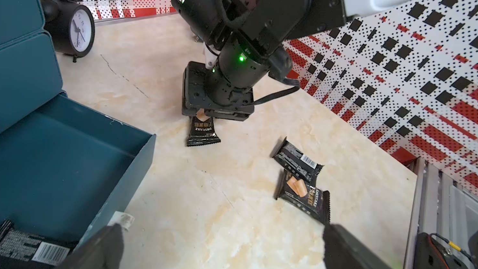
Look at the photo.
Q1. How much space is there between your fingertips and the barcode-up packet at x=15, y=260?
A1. about 22.8 centimetres

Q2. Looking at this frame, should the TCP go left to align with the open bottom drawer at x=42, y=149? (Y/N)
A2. Y

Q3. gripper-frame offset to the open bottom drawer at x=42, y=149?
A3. left by 23.2 centimetres; down by 7.9 centimetres; forward by 17.0 centimetres

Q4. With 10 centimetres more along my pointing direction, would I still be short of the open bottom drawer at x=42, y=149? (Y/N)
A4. Y

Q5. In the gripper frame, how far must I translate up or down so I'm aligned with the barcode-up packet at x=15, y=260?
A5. down by 11.5 centimetres

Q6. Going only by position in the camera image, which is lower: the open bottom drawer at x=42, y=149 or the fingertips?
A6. the fingertips

